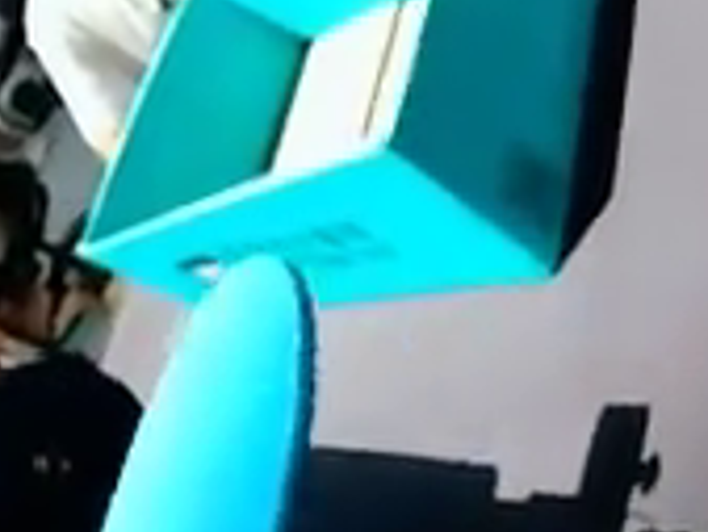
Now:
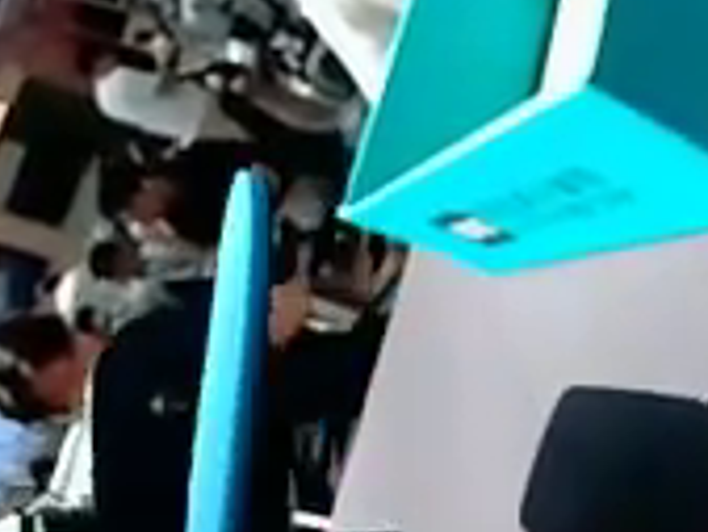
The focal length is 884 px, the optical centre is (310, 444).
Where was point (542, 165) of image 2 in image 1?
[312, 217]
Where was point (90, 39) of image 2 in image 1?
out of view
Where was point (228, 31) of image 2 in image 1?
out of view
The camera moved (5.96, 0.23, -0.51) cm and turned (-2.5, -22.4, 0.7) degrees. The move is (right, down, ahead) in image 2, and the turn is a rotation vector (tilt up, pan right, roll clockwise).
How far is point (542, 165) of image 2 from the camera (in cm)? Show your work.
Same point in image 1: (312, 217)
Lens distortion: too large to triangulate
Depth ≈ 46.0 cm
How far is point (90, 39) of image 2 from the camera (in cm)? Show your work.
Same point in image 1: out of view, so can't triangulate
Depth ≈ 602.6 cm
